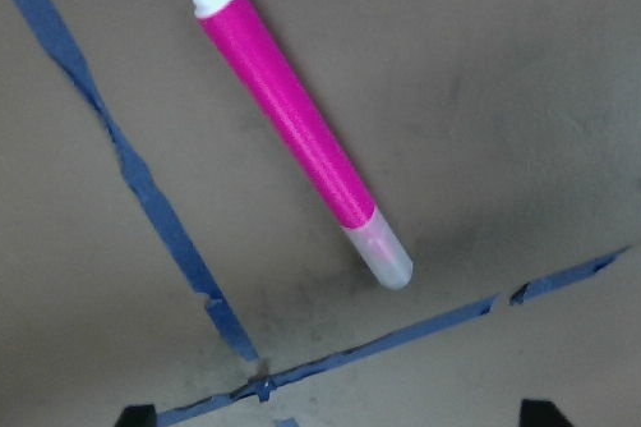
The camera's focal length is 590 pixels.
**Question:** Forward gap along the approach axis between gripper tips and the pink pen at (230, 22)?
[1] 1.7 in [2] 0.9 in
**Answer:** [2]

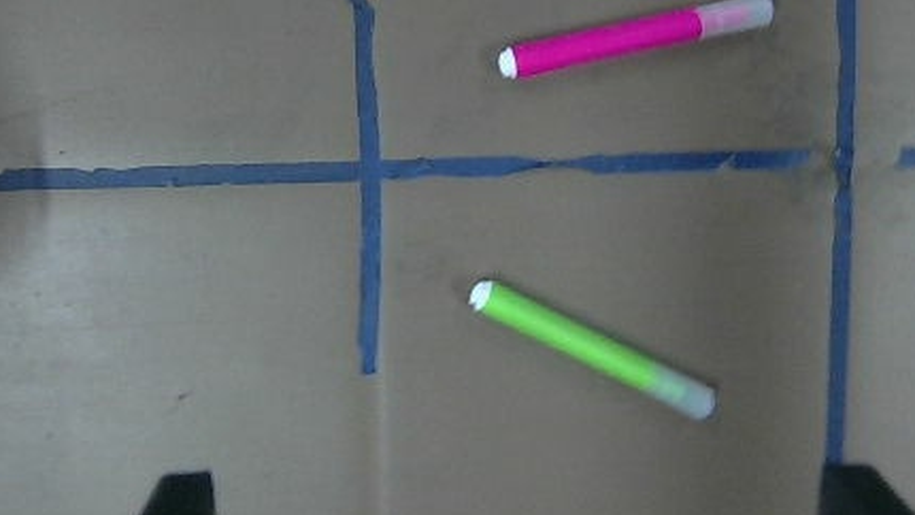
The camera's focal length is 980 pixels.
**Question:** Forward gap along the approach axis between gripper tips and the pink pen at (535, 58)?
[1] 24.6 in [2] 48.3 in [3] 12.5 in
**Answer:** [3]

